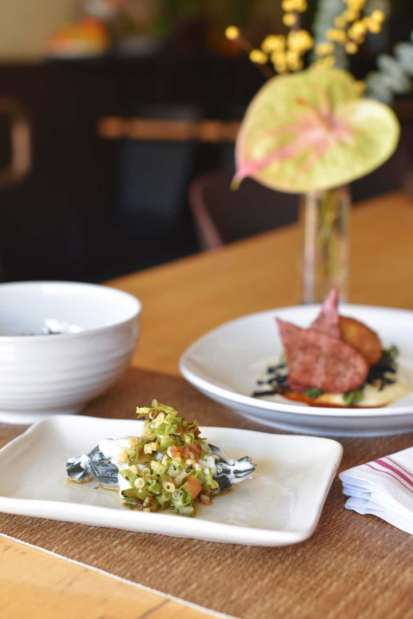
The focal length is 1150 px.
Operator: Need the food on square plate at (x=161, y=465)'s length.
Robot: 13.2 cm.
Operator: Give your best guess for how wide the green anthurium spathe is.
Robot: 16.2 cm.
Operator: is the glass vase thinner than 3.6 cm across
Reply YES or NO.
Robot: NO.
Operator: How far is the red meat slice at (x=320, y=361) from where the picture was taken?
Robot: 98.6 cm.
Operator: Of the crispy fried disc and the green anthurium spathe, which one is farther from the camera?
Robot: The green anthurium spathe.
